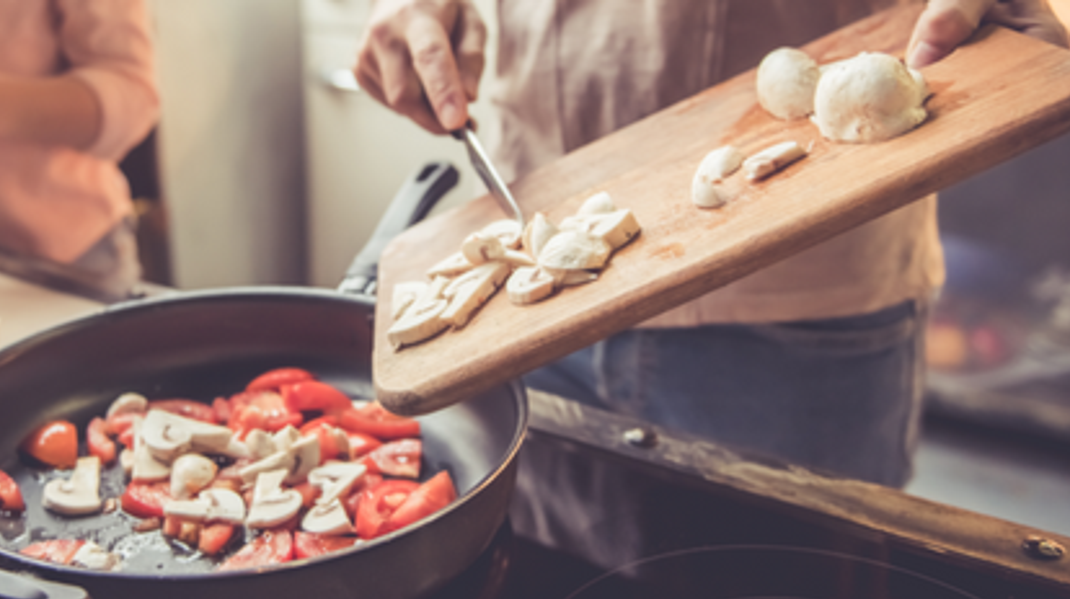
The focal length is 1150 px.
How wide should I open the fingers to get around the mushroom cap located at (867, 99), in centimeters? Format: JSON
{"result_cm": 4.7}
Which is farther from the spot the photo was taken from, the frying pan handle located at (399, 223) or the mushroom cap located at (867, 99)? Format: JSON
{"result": "frying pan handle"}
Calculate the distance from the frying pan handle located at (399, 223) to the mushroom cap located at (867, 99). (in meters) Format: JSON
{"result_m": 0.274}
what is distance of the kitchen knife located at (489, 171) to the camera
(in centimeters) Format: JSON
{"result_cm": 59.8}
